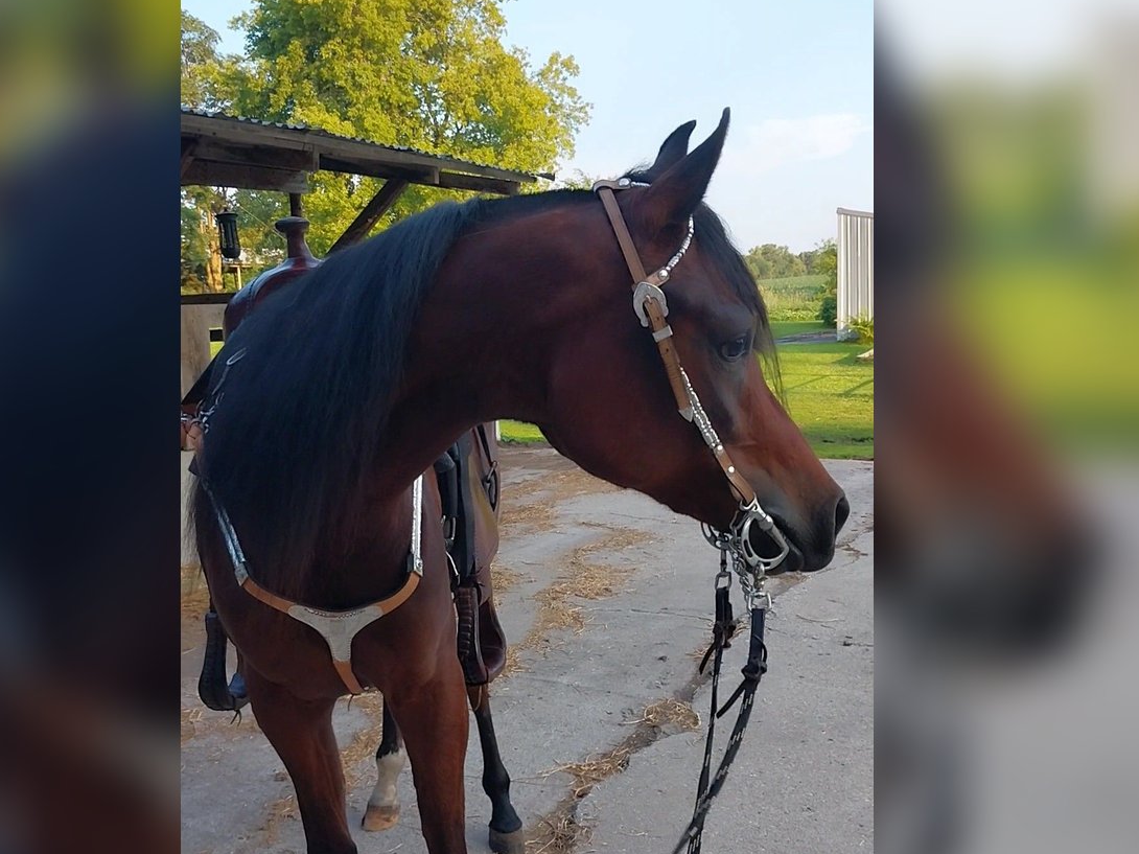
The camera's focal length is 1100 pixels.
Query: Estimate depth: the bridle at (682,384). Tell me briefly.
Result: The distance between the lens and the bridle at (682,384) is 1.65 m.
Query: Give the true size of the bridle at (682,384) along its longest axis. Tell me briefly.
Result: End to end, the bridle at (682,384) spans about 0.63 m.
